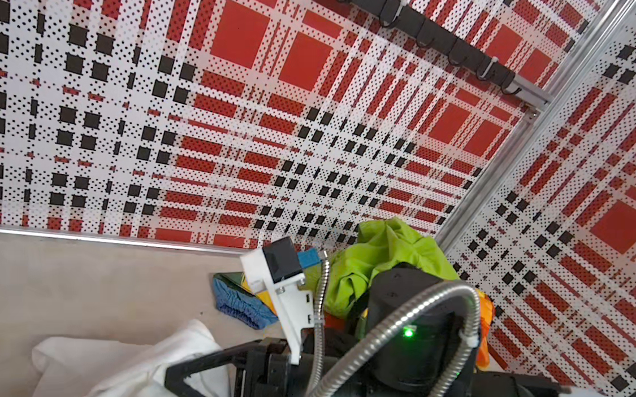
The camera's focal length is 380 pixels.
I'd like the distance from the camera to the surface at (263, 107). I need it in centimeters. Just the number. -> 63.3
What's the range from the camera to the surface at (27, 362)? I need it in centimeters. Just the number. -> 36.6
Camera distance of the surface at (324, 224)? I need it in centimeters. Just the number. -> 86.0
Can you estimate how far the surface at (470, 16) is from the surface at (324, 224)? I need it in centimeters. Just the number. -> 43.8
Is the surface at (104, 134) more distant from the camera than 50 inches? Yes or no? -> No
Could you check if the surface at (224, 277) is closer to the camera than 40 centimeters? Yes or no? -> No
